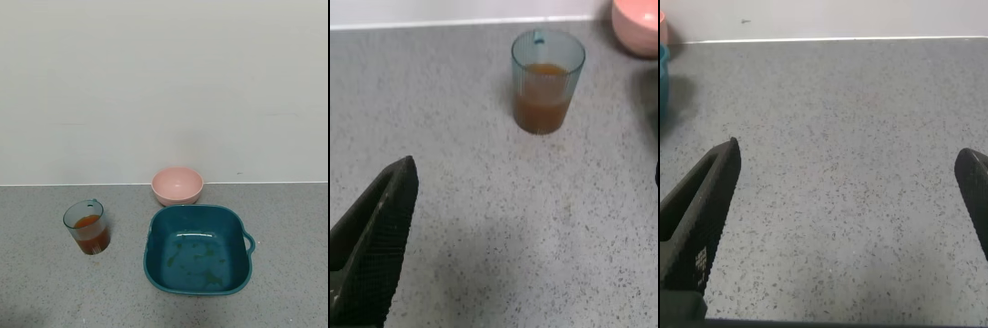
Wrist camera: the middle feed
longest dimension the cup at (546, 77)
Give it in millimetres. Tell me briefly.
Tip to tip, the cup at (546, 77) measures about 128 millimetres.
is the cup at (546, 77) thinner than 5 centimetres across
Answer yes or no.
No
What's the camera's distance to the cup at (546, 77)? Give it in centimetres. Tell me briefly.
The cup at (546, 77) has a depth from the camera of 34.8 centimetres.
